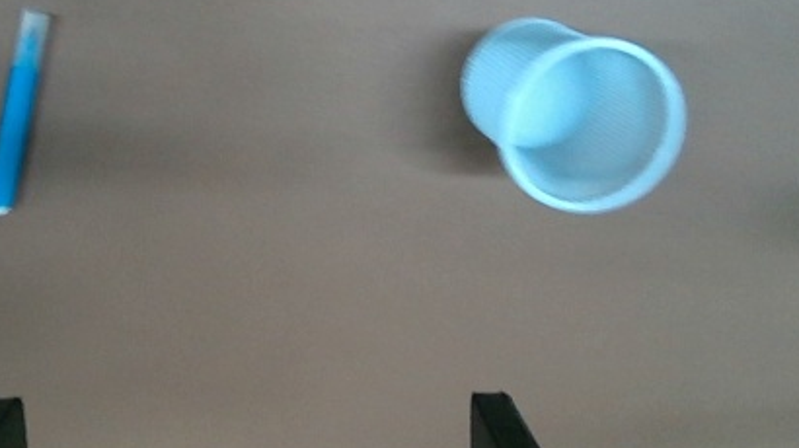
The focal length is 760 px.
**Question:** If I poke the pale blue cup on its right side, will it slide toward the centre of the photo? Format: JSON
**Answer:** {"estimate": "yes"}

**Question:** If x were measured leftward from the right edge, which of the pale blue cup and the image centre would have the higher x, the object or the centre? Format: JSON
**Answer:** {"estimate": "the centre"}

